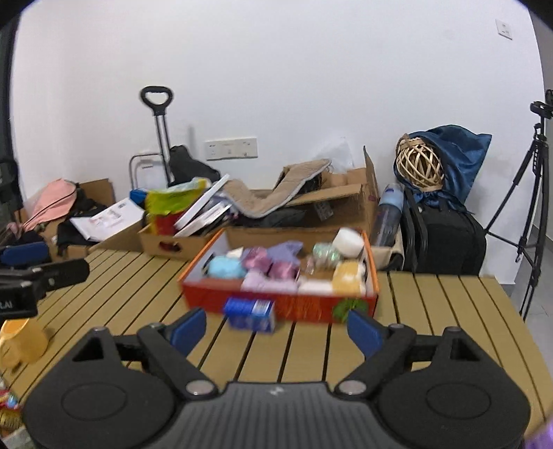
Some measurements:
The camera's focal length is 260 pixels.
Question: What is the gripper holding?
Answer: The gripper isn't holding anything; its black jaws are open and empty.

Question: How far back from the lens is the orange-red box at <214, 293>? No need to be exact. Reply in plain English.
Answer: From where the picture was taken, the orange-red box at <214, 293> is about 40 centimeters away.

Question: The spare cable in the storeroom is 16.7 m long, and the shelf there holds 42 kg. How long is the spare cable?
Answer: 16.7 m

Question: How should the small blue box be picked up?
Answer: Grip it gently by two opposite sides so that it doesn't get crushed.

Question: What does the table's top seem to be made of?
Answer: It seems to be made of light wooden planks with dark gaps between them.

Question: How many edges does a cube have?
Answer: 12 edges

